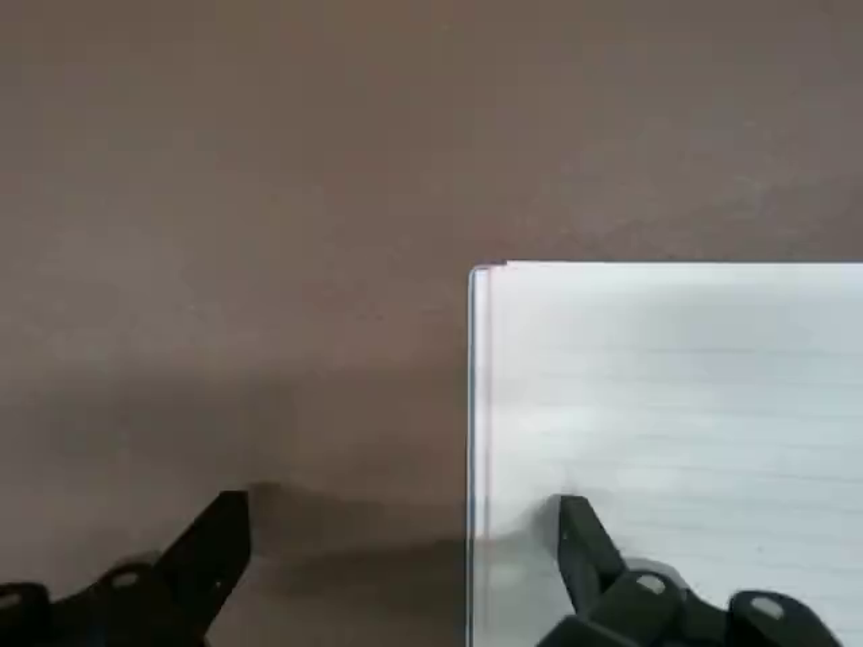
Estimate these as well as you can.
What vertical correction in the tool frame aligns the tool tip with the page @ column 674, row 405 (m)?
up by 0.031
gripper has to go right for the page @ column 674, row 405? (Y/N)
Y
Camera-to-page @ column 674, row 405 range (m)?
0.146
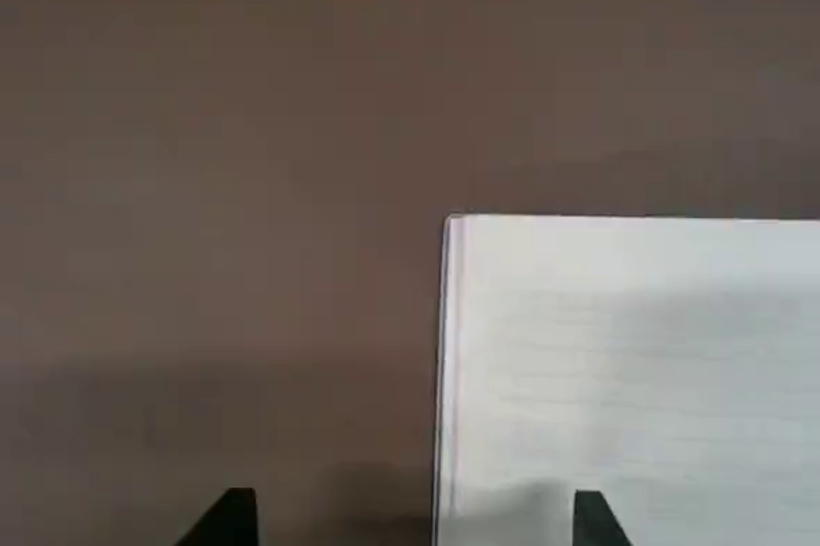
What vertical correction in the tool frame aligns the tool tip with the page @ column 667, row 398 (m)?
up by 0.025
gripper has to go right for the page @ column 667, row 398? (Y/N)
Y
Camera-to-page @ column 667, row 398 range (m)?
0.168
